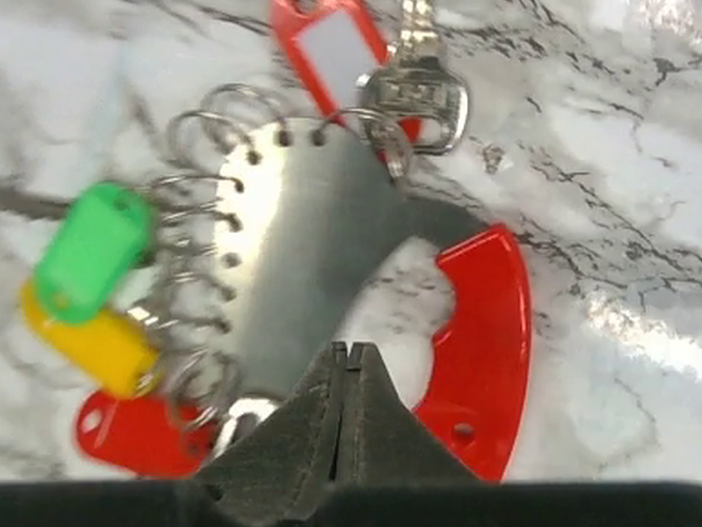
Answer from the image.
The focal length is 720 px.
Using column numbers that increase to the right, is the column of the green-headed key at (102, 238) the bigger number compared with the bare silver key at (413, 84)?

No.

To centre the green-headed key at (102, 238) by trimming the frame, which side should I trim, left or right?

Right.

